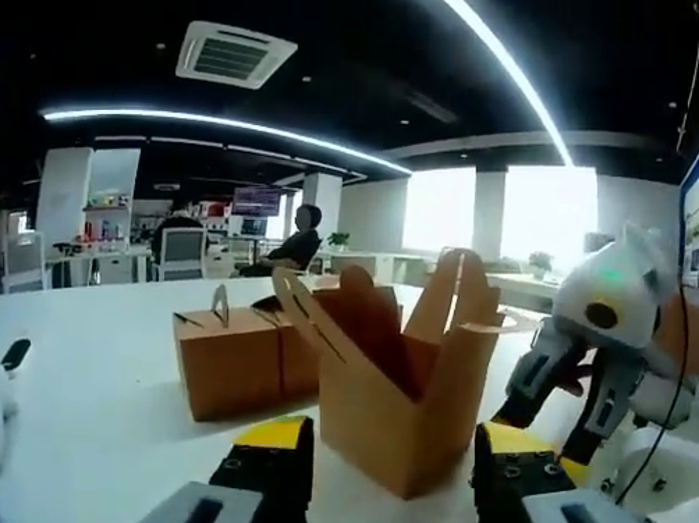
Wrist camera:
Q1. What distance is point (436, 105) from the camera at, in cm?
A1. 308.6

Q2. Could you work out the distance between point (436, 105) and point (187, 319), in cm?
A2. 363.2

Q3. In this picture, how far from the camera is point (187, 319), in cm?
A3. 25.9

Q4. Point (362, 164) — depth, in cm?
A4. 546.3

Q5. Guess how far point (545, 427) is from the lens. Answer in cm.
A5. 21.4

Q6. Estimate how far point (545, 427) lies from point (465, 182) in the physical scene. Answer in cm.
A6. 497.4

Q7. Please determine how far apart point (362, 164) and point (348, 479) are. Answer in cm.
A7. 567.0

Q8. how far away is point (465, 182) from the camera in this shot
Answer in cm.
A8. 461.1

